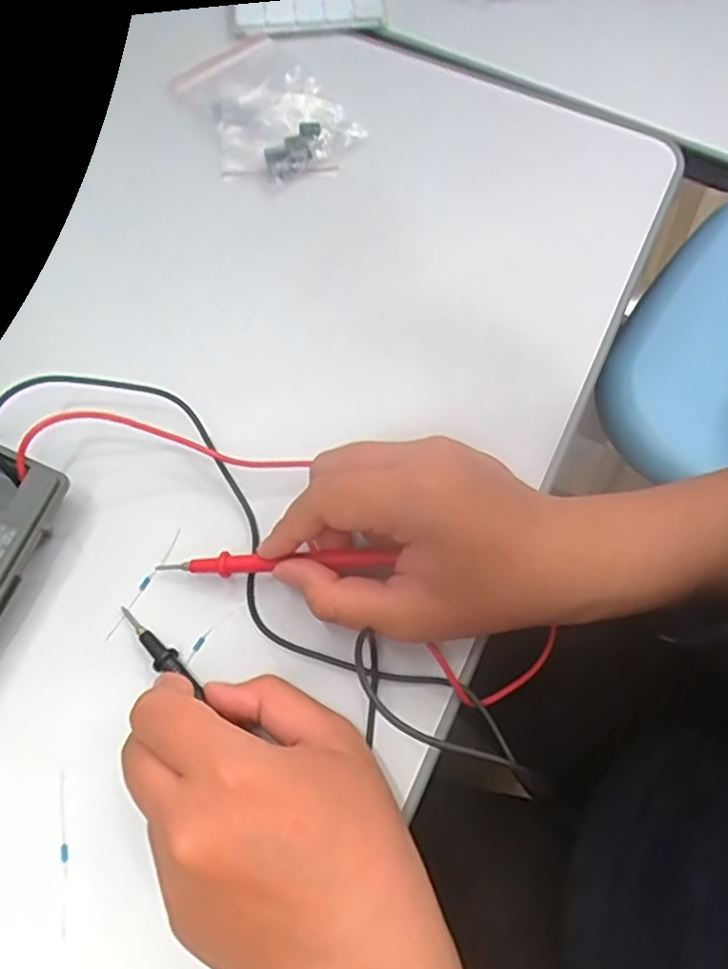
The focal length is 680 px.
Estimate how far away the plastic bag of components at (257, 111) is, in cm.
40.0
